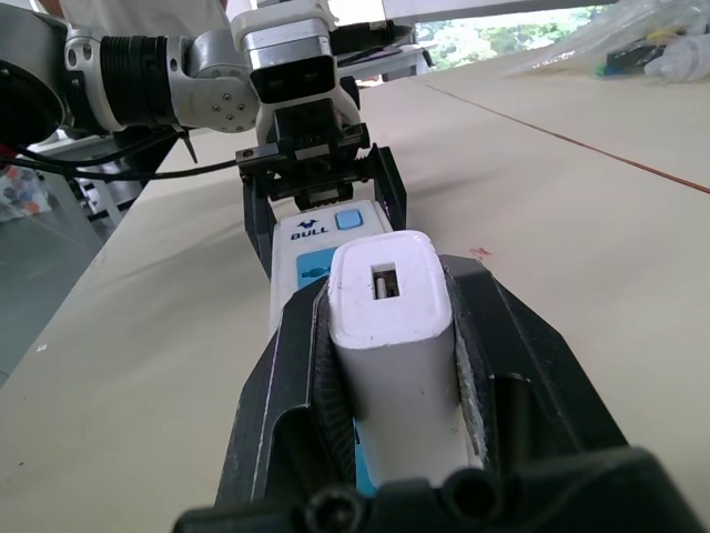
Q1. Give me the range from the camera to the spot at (315, 205).
a) 27 centimetres
b) 51 centimetres
A1. a

Q2. Does the spot at (264, 262) lie beyond 50 centimetres of the camera?
a) No
b) Yes
A2. a

Q3. What distance is the spot at (282, 127) from the camera at?
a) 50 centimetres
b) 109 centimetres
c) 23 centimetres
A3. c

Q4. Estimate how far from the lens the spot at (553, 337) is.
a) 4 centimetres
b) 7 centimetres
A4. b

Q5. Which is the closer of the two, the spot at (607, 63) or the spot at (202, 279)?
a) the spot at (202, 279)
b) the spot at (607, 63)
A5. a

